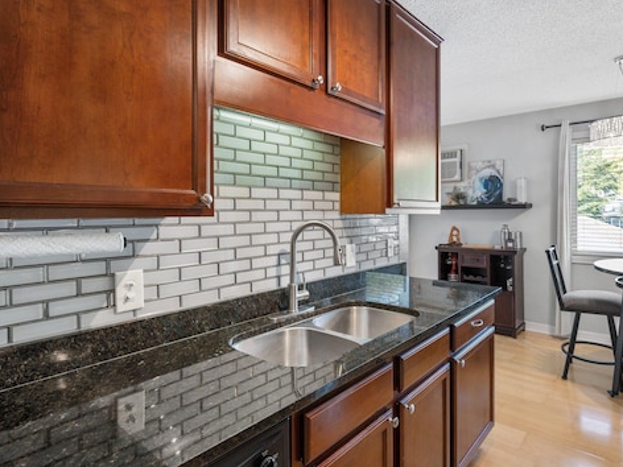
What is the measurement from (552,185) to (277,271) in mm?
3513

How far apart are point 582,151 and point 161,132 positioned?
4218mm

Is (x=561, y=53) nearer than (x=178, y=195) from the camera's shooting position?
No

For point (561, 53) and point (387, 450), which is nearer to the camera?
point (387, 450)

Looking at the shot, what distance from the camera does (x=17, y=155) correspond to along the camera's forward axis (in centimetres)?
82

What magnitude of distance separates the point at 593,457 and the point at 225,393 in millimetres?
2206

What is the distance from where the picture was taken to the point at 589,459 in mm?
2016

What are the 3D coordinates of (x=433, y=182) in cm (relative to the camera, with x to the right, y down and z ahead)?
(70, -29, 217)

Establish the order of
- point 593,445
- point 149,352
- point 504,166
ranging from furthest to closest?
point 504,166 → point 593,445 → point 149,352

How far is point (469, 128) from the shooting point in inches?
177

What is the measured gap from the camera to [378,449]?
1248mm

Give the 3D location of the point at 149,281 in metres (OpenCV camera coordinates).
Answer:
(-0.51, 0.15, 1.34)

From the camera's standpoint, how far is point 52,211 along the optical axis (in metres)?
0.87

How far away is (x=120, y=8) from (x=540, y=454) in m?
2.70

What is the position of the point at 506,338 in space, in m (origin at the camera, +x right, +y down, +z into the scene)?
(2.03, 1.09, 3.91)

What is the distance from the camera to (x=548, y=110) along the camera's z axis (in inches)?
152

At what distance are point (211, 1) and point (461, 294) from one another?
63.7 inches

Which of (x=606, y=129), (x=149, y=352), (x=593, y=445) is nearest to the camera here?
(x=149, y=352)

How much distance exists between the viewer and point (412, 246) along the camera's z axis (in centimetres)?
517

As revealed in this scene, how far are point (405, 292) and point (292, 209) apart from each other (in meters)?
0.73

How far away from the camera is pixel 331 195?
204 cm

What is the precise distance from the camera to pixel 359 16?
164cm

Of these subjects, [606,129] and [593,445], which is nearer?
[593,445]
